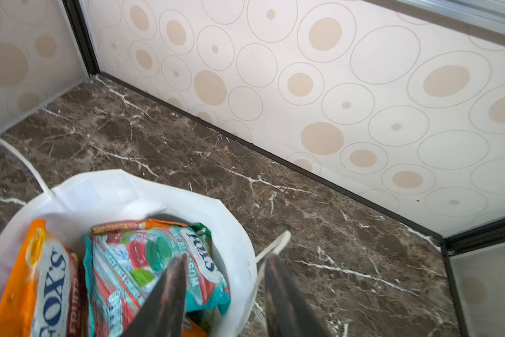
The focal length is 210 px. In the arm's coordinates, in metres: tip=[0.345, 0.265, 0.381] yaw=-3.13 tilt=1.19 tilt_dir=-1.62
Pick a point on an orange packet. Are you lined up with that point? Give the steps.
Orange packet: pixel (32, 279)
Going straight down, the gripper lands at: (198, 312)
Offset right in the image ≈ -0.150 m
Offset up in the image ≈ 0.019 m
Image right, in the arm's axes = (cos(yaw), sin(yaw)) = (cos(-3.13), sin(-3.13)) = (-1.000, -0.012)
Image up, in the arm's axes = (-sin(yaw), cos(yaw)) = (0.012, -1.000)
Move = offset right × image right + offset up × image up = -0.150 × (-1.000, -0.012) + 0.019 × (0.012, -1.000) = (0.150, -0.017) m
Goal = tip + move = (0.345, 0.265) + (0.150, -0.017) = (0.495, 0.248) m
Distance to move = √(0.150² + (-0.017)²) = 0.151 m
Lined up (within 0.02 m)? 0.151 ≥ 0.02, so no
